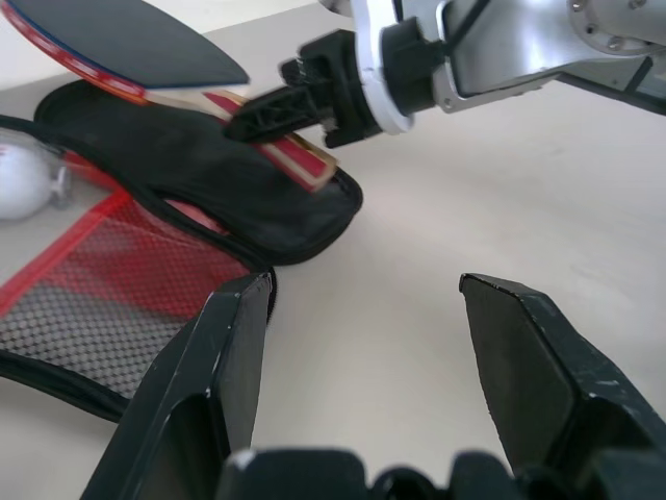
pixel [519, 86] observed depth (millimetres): 203
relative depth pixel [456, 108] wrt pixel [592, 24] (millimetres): 37
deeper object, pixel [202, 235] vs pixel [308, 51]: pixel [202, 235]
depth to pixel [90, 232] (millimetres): 241
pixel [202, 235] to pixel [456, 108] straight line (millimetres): 161
